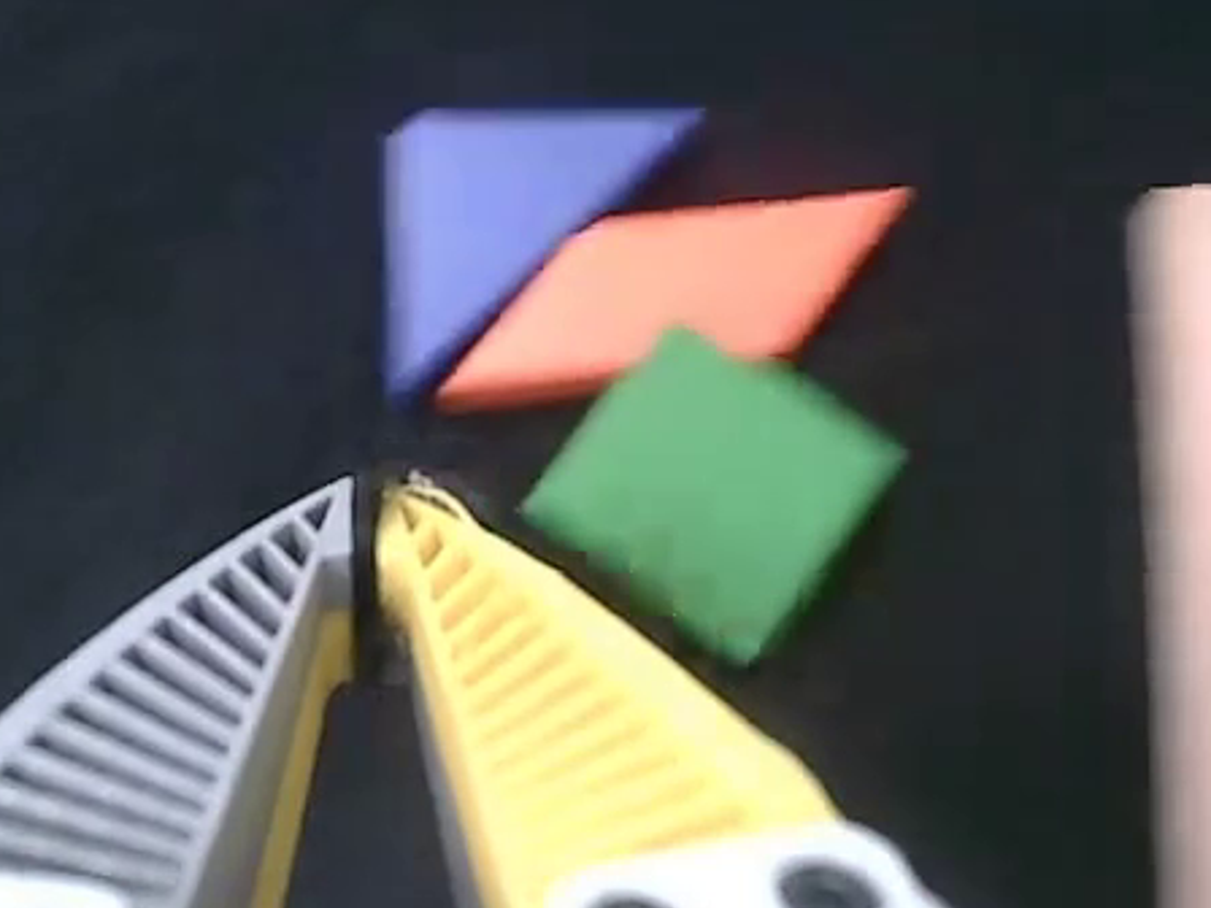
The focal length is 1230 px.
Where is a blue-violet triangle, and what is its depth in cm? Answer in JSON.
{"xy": [501, 222], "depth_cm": 18.0}
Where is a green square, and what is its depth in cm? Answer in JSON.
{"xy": [717, 490], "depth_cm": 16.0}
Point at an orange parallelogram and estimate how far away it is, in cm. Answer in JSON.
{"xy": [674, 295], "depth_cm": 17.5}
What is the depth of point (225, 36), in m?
0.206
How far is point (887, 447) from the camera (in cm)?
17.4
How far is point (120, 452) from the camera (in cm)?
17.7
